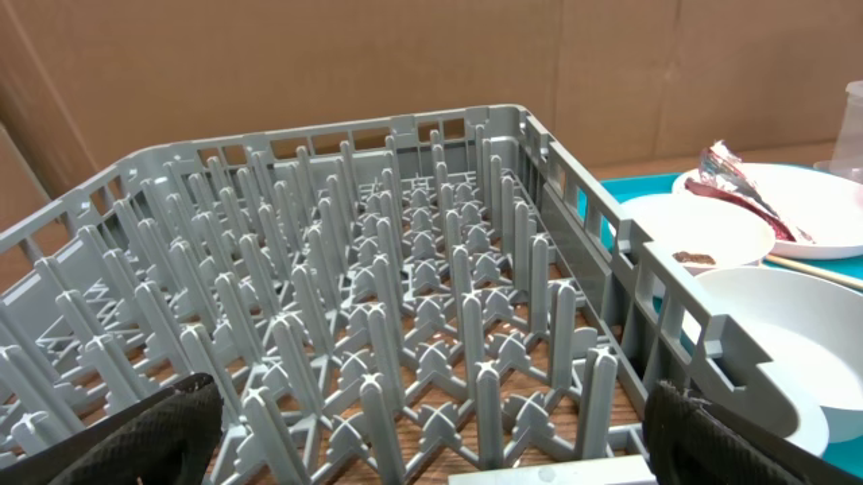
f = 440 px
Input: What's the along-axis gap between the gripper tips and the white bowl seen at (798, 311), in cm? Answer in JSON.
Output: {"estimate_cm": 17}
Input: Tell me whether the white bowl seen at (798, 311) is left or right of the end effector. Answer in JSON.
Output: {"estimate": "right"}
